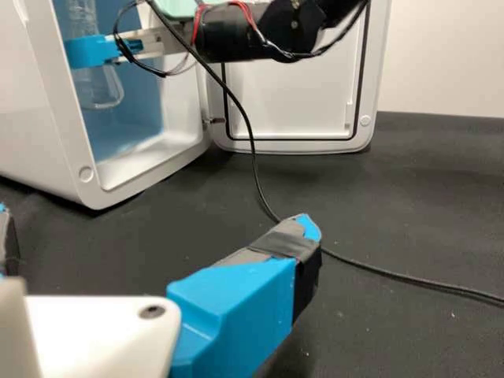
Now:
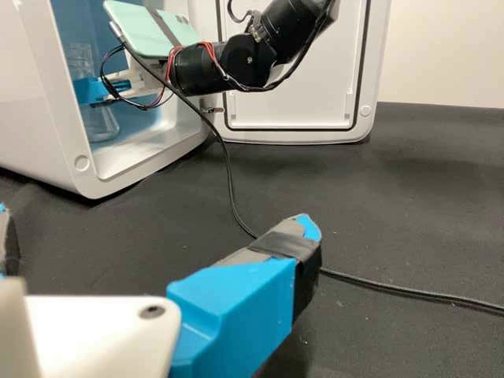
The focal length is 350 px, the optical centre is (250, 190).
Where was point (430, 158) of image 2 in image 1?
[430, 167]
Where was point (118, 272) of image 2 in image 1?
[120, 283]
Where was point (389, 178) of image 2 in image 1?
[389, 187]
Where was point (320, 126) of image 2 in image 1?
[320, 136]
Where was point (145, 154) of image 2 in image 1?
[147, 165]
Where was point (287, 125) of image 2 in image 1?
[287, 135]
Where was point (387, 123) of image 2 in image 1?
[386, 132]
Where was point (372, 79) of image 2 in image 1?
[371, 90]
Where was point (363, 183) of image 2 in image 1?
[363, 192]
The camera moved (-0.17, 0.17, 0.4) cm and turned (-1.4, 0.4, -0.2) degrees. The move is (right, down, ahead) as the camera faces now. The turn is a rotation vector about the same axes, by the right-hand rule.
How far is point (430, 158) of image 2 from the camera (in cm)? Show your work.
Same point in image 1: (430, 167)
Lens distortion: small
With the camera's turn undone = (430, 167) rotated by (1.4, -0.4, 0.2) degrees = (427, 159)
Shift in x = 427 − 430 = -3 px, too small to triangulate
Depth ≈ 49.9 cm
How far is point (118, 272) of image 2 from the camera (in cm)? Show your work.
Same point in image 1: (120, 283)
Lens distortion: small
With the camera's turn undone = (120, 283) rotated by (1.4, -0.4, 0.2) degrees = (118, 274)
Shift in y = 274 − 272 = 2 px, too small to triangulate
Depth ≈ 31.9 cm
